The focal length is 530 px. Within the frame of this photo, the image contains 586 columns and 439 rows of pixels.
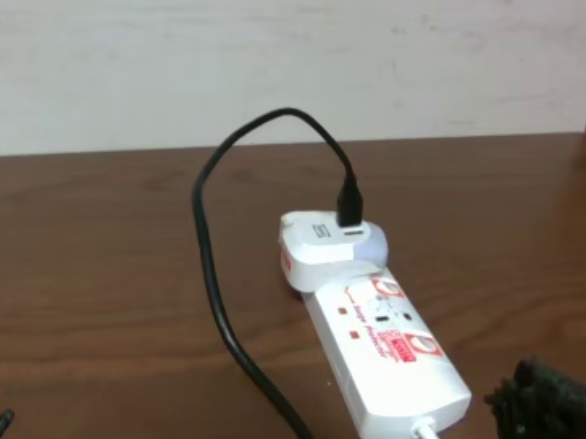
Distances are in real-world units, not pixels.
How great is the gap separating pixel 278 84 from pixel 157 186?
185mm

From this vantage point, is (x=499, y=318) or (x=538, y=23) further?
(x=538, y=23)

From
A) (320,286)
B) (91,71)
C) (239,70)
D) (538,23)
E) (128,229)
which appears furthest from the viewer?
(538,23)

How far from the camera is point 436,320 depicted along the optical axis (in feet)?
1.221

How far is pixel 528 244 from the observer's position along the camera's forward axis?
0.466 m

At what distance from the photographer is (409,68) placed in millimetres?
623

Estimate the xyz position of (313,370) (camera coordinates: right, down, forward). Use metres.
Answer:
(0.012, 0.091, 0.319)

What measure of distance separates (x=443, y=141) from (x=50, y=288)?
0.484 metres

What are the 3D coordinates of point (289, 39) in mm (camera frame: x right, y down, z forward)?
(-5, -194, 570)

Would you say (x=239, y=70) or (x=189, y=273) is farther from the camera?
(x=239, y=70)

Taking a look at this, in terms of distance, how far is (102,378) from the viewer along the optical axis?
0.982 feet

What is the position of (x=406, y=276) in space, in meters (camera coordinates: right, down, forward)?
(0.085, 0.044, 0.413)

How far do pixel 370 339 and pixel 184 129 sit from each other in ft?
1.211

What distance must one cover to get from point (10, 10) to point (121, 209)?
22.9 centimetres

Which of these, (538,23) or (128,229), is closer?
(128,229)

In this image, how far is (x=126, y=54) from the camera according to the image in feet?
1.747

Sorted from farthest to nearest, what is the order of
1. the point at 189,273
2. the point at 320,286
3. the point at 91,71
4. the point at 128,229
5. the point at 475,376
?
the point at 91,71 > the point at 128,229 > the point at 189,273 > the point at 320,286 > the point at 475,376

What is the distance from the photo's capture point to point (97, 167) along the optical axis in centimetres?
54.6

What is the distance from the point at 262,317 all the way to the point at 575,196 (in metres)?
0.366

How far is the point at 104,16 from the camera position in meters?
0.509

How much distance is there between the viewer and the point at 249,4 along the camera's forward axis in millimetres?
541

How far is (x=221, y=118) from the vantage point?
1.952 ft

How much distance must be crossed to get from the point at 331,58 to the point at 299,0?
0.242 ft
